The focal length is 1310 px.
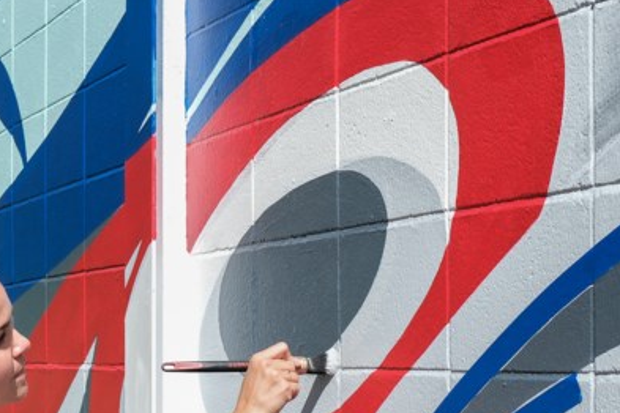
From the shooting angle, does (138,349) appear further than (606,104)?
Yes

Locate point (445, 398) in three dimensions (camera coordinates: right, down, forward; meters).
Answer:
(0.25, 0.36, 2.44)

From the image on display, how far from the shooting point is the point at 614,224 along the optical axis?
207cm

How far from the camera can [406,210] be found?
2.61 meters

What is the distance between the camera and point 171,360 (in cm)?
347

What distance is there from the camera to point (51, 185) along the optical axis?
4.54 metres

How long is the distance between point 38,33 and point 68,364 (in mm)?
1206

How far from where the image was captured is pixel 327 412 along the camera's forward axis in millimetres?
2839

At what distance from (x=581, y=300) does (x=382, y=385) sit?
2.06 feet

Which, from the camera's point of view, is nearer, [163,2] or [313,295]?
[313,295]

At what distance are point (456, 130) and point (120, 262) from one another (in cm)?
169

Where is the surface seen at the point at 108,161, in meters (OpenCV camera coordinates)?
(-0.61, -0.14, 4.03)

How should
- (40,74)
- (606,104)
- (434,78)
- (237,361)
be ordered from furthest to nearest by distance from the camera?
1. (40,74)
2. (237,361)
3. (434,78)
4. (606,104)

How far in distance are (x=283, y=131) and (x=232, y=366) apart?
1.85 feet

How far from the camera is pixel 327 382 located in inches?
112

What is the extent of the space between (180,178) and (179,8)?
457mm

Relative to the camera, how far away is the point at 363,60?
278 centimetres

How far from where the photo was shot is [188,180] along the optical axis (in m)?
3.54

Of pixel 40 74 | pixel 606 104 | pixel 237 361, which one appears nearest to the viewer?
pixel 606 104

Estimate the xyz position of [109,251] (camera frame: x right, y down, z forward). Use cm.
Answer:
(-61, 14, 401)

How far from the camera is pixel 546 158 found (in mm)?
2228

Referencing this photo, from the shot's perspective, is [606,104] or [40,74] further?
[40,74]

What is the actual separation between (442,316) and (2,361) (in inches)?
35.3
